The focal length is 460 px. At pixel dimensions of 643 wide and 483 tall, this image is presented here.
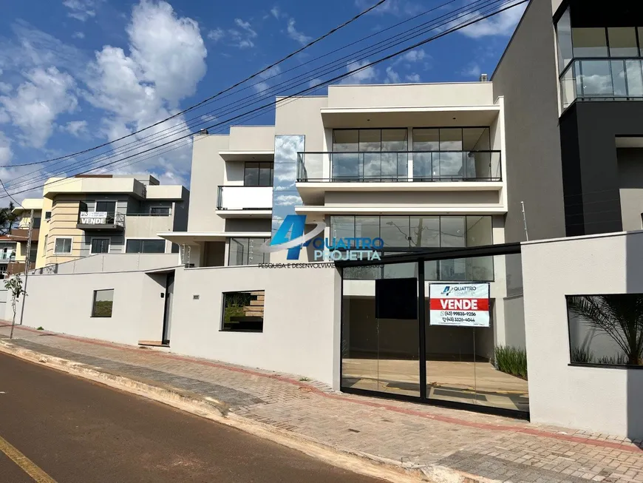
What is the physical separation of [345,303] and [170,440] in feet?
17.8

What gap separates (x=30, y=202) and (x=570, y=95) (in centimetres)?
5433

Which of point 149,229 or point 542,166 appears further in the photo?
point 149,229

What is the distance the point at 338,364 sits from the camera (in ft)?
35.7

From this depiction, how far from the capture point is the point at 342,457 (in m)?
6.29

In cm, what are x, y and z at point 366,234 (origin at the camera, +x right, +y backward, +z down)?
(177, -1828, -29)

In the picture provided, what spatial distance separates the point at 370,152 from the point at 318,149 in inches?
114

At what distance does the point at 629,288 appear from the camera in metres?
6.97

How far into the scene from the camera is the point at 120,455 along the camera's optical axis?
5977 millimetres

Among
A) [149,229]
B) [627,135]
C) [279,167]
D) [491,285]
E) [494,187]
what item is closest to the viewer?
[491,285]

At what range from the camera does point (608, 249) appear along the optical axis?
7191mm

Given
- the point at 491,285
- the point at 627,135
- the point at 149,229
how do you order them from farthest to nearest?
the point at 149,229 > the point at 627,135 > the point at 491,285

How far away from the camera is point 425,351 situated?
9.25 metres

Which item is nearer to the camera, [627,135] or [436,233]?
[627,135]

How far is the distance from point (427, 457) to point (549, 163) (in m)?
10.0

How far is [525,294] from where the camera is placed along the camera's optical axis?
799cm

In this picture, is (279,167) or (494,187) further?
(279,167)

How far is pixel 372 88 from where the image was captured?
63.8ft

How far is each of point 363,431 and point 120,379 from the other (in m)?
6.96

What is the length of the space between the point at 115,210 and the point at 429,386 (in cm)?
3522

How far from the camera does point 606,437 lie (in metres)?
6.85

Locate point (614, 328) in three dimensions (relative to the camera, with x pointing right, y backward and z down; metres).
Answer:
(4.56, -7.18, 1.35)

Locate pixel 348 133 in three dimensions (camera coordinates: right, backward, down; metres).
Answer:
(1.18, -20.23, -4.73)
